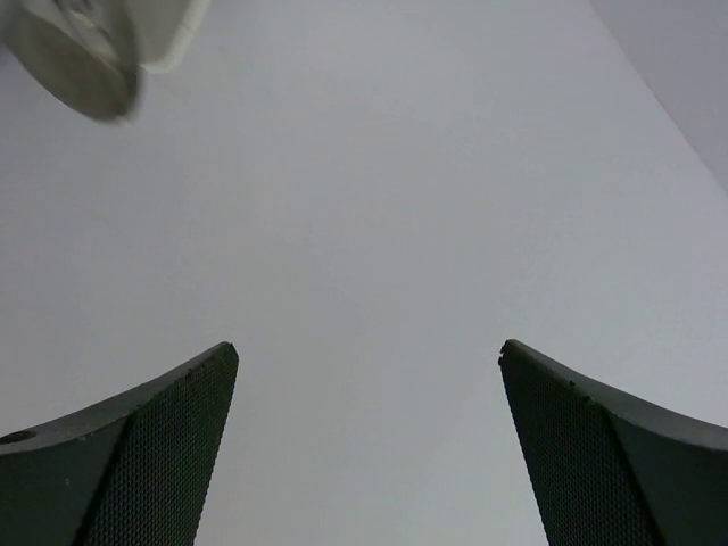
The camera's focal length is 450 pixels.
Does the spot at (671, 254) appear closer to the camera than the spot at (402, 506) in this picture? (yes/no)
no

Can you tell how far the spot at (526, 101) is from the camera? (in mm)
About 393 millimeters.

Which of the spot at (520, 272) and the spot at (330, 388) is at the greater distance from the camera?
The spot at (520, 272), by depth.

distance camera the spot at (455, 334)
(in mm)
The depth is 348 millimeters.

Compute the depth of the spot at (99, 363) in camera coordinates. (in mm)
It's roughly 267 millimeters from the lens.

